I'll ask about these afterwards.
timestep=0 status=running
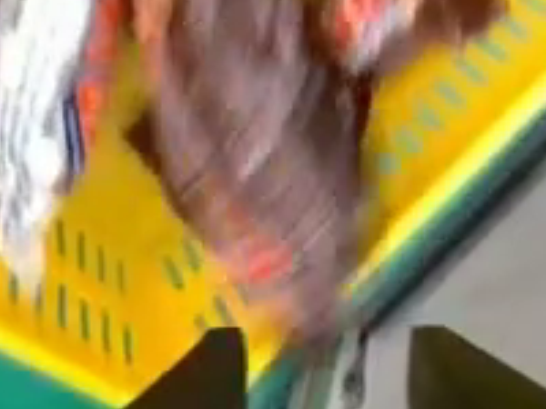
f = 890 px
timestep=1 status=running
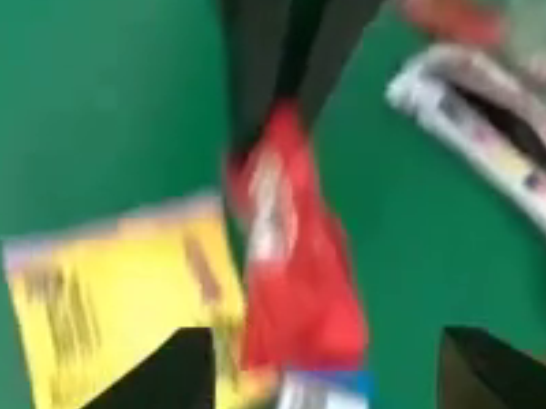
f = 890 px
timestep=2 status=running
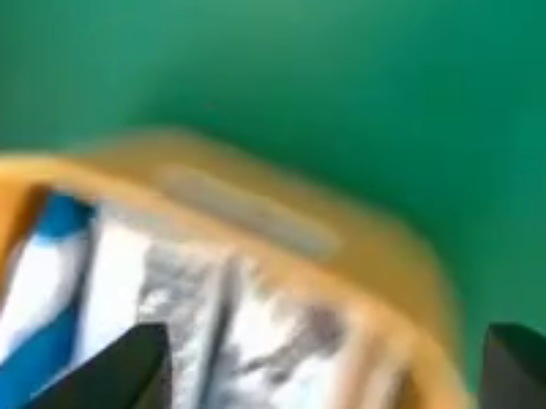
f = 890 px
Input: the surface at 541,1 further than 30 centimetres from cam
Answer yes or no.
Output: no
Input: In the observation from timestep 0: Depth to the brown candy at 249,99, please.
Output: 19 centimetres
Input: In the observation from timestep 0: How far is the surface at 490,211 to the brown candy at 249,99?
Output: 13 centimetres
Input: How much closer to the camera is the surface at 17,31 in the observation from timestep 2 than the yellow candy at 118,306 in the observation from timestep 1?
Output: 9 centimetres
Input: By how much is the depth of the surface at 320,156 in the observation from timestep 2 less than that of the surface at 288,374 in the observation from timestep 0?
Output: 11 centimetres
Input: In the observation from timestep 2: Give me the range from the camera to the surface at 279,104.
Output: 19 centimetres
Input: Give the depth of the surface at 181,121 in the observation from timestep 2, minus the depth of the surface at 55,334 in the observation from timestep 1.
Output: -9 centimetres
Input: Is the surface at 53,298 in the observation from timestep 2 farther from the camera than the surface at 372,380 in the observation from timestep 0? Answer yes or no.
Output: no
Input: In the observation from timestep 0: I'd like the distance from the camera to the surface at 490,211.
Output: 29 centimetres
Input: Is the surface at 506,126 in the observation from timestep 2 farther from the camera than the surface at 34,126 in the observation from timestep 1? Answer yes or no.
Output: no
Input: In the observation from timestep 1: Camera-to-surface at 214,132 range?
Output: 33 centimetres
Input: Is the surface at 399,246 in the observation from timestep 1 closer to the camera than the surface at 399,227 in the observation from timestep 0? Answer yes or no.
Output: no
